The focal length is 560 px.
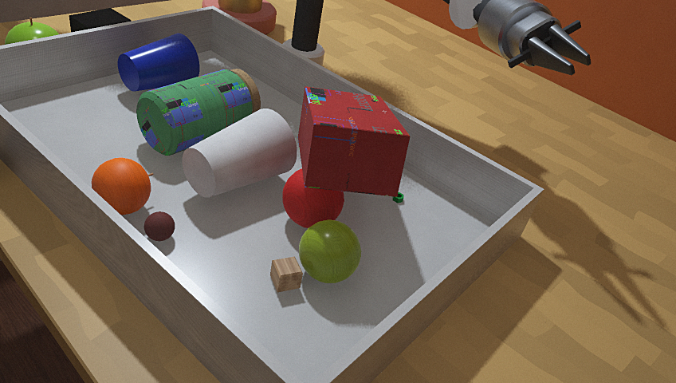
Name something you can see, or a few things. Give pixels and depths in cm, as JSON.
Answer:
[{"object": "box", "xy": [351, 143], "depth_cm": 54.0}, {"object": "jar", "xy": [195, 108], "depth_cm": 66.7}, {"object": "block", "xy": [286, 274], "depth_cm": 53.9}, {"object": "cup", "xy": [159, 64], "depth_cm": 76.8}]

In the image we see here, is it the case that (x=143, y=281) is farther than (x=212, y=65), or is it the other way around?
(x=212, y=65)

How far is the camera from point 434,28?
1.230m

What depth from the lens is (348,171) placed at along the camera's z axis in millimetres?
552

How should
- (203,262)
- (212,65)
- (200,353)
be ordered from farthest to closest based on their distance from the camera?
(212,65), (203,262), (200,353)

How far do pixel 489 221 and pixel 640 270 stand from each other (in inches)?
7.45

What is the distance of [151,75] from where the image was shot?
2.505ft

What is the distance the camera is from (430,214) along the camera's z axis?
2.272ft

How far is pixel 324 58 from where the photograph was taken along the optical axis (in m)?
1.008

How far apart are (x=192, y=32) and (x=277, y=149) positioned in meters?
0.371

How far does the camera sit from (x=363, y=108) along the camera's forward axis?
615 millimetres

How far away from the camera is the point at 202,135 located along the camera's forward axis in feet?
2.252

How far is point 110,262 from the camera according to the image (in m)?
0.532

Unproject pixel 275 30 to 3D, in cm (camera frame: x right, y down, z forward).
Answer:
(-12.0, -30.8, 107.0)

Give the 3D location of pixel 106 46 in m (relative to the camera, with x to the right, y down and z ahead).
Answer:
(-0.331, -0.207, 0.797)

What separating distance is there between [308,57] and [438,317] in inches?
20.65

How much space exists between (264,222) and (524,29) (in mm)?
372

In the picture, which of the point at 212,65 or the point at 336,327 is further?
the point at 212,65
